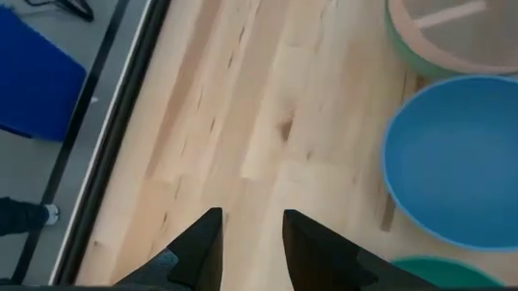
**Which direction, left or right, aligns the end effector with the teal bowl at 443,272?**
right

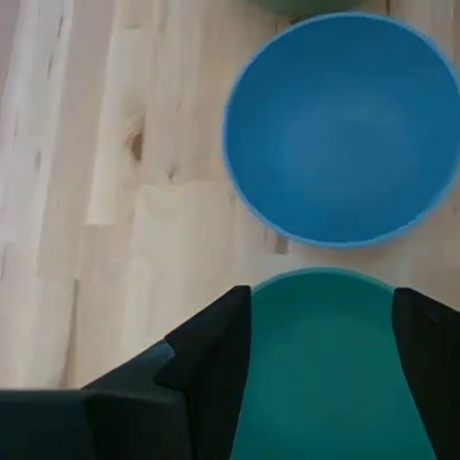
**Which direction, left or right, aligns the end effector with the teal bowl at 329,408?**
right

